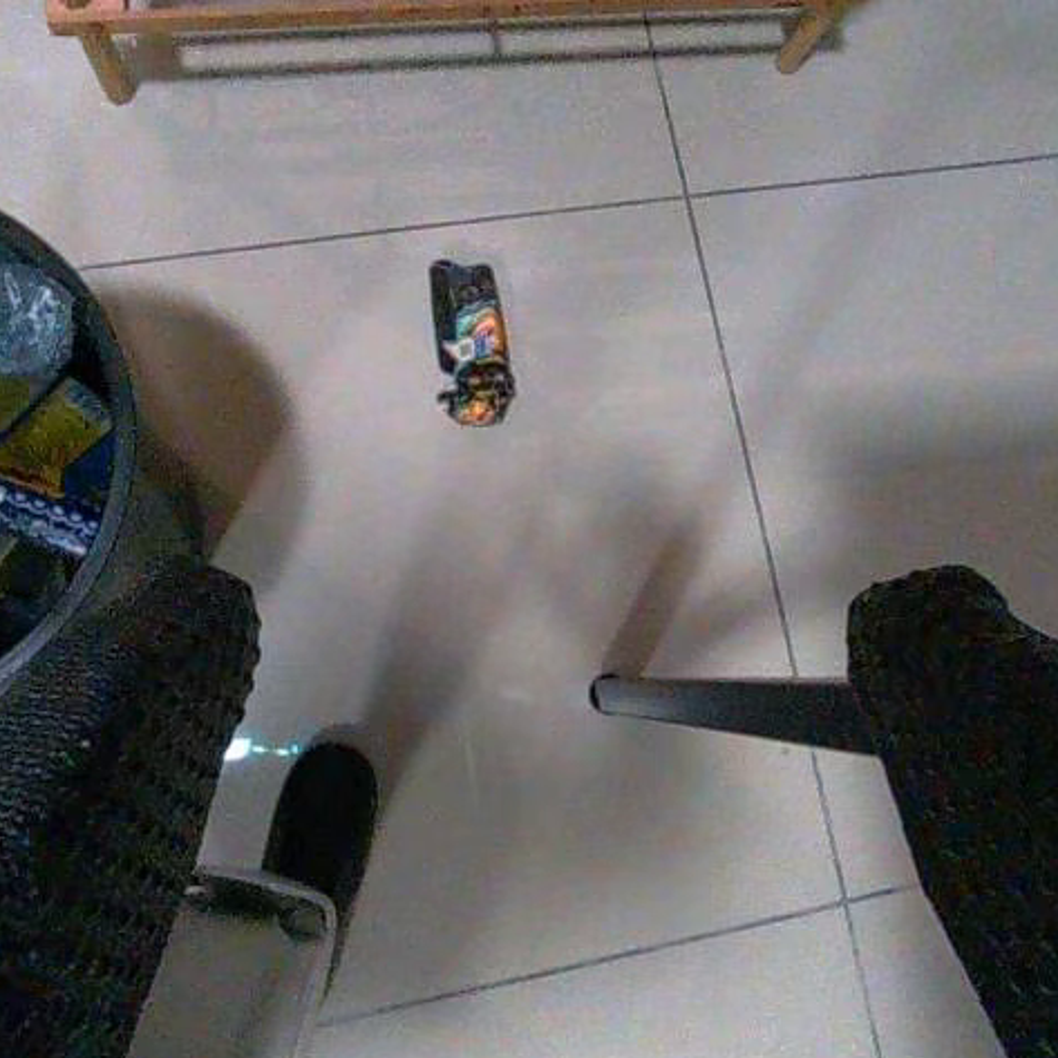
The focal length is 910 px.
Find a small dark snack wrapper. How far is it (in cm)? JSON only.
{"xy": [473, 338], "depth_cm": 67.7}
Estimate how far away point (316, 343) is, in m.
0.690
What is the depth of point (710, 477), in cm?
70.7
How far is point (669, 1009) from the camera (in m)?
0.640
